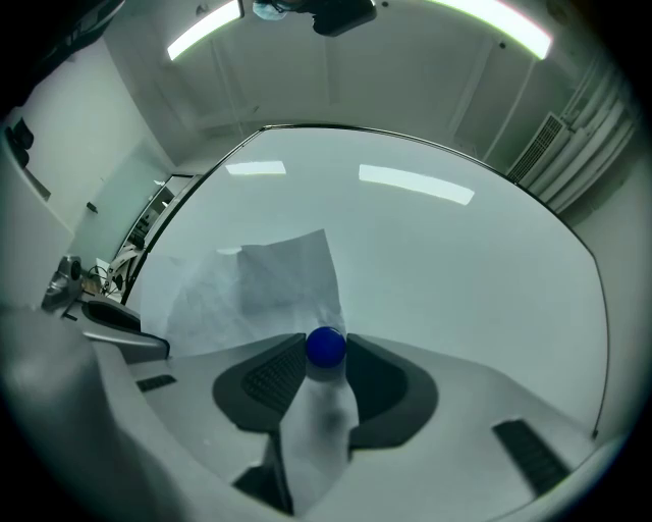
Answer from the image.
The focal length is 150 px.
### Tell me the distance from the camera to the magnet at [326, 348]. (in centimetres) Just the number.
10.4

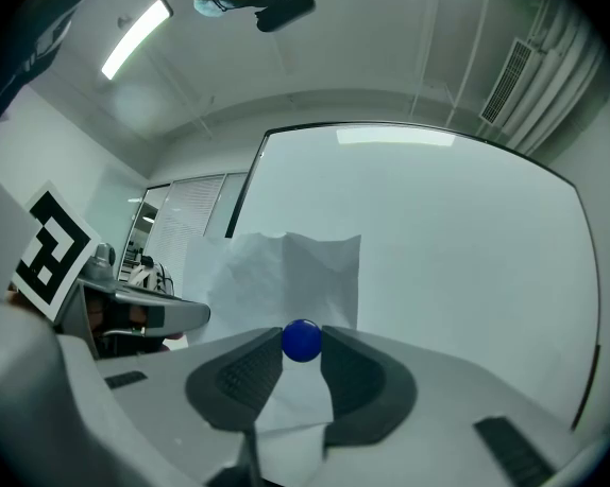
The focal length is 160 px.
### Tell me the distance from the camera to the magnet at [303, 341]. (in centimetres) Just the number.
10.2

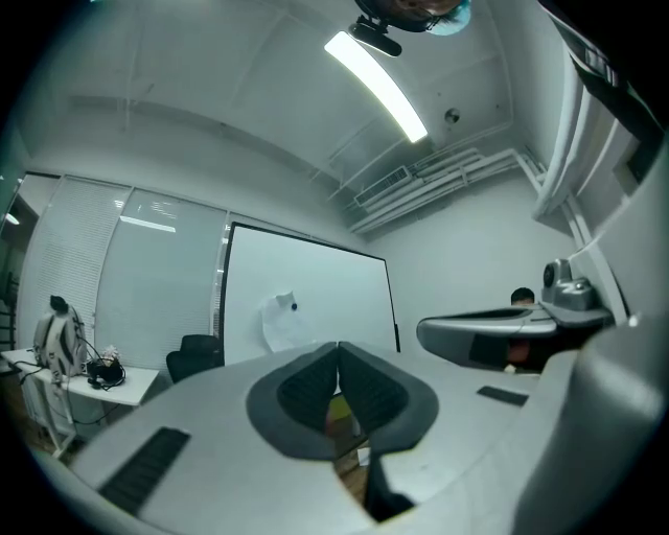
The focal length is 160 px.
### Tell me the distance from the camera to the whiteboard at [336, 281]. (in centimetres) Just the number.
93.1

